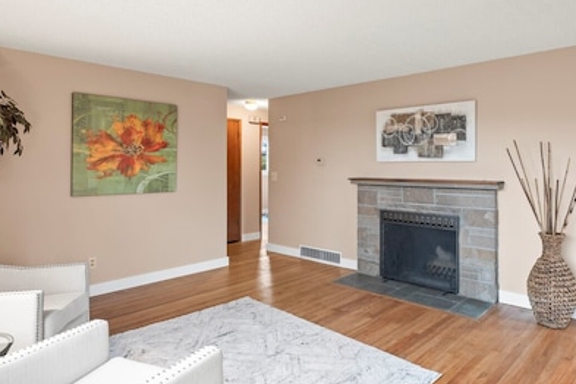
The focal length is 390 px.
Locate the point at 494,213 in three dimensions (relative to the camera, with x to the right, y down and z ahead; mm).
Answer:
(2037, 211, 3573)

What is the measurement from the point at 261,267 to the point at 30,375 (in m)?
3.79

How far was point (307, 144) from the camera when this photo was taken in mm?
5624

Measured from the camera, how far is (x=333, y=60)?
150 inches

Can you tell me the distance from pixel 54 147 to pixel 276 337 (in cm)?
284

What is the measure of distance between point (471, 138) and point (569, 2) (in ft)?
5.72

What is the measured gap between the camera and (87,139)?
14.3 feet

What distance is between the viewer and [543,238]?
3.08 metres

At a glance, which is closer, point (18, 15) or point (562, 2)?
point (562, 2)

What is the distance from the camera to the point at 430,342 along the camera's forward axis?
2939mm

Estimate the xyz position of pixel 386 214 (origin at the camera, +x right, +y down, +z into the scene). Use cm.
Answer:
(120, 26, 457)

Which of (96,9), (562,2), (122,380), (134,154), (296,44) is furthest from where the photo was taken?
(134,154)

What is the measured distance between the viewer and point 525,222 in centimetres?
341

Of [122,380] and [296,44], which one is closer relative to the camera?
[122,380]

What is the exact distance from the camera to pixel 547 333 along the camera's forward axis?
292 cm

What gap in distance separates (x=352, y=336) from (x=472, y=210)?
175 cm

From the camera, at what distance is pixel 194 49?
12.0 feet

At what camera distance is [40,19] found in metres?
3.08

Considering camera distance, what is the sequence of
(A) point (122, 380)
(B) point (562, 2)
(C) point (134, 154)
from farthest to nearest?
(C) point (134, 154)
(B) point (562, 2)
(A) point (122, 380)

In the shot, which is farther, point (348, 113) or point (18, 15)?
point (348, 113)

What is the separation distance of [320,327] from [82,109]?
10.4 ft

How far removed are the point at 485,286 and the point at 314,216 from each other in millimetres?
2530

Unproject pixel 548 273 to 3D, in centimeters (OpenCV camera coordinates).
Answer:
(218, 68, 300)
